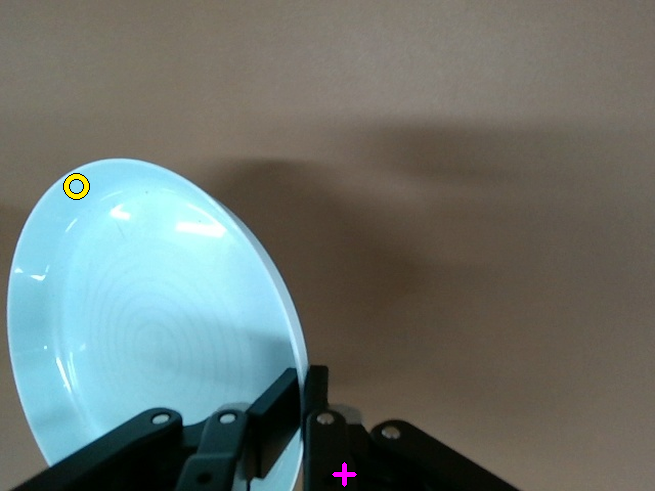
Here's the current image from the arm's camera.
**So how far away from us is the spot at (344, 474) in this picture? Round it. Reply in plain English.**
The spot at (344, 474) lies at roughly 0.09 m from the camera.

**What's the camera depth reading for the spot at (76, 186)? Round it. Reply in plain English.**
The distance between the lens and the spot at (76, 186) is 0.18 m.

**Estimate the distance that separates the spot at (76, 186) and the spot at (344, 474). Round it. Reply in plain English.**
Taking depth into account, the spot at (76, 186) and the spot at (344, 474) are 0.17 m apart.

